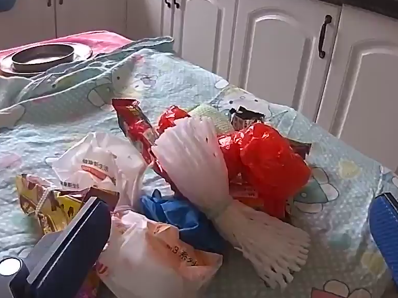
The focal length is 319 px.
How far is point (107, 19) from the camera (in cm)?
155.1
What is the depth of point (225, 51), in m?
1.18
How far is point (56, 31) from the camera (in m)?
1.36
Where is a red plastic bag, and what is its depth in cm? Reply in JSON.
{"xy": [268, 164], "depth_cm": 22.6}
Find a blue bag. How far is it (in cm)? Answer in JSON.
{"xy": [180, 215], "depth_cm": 20.5}
